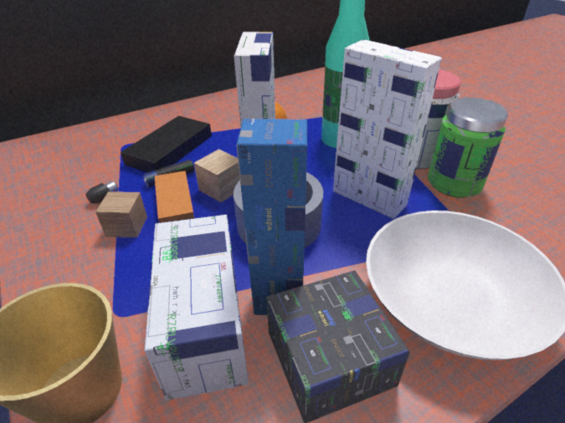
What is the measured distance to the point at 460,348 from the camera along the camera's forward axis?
327mm

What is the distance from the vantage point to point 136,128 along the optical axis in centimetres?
66.1

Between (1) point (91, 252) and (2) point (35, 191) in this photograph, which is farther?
(2) point (35, 191)

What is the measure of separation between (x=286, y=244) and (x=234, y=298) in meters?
0.057

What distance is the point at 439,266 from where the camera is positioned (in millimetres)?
411

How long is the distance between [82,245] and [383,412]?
0.353m

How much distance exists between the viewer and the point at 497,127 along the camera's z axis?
1.454ft

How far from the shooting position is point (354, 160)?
0.470 metres

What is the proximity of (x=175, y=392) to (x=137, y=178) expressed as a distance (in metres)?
0.325

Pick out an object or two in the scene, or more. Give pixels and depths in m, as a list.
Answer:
- block [218, 175]: 0.480 m
- box [334, 344]: 0.289 m
- bowl [468, 285]: 0.391 m

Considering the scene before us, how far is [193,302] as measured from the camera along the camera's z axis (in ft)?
0.974

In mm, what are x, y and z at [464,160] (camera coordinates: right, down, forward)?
(213, -60, 467)

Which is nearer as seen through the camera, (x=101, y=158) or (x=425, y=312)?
(x=425, y=312)

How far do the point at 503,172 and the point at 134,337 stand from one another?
0.505m

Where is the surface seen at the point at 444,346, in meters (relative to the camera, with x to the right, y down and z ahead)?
(0.122, 0.102, 0.297)

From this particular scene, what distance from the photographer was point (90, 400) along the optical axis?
281mm

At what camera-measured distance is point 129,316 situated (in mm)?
375

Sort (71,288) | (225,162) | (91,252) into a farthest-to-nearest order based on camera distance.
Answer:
(225,162)
(91,252)
(71,288)
